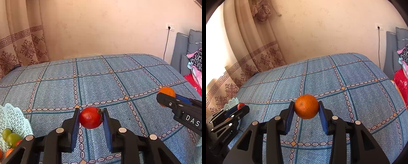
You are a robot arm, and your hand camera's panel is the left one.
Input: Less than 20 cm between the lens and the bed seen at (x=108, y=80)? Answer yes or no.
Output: no
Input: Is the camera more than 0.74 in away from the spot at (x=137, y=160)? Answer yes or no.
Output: yes
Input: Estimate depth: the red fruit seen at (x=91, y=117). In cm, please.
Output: 10.3
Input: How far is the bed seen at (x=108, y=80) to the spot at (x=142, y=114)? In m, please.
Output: 0.145
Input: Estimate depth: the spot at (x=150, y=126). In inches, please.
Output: 7.4
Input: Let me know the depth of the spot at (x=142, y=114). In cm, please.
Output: 21.6
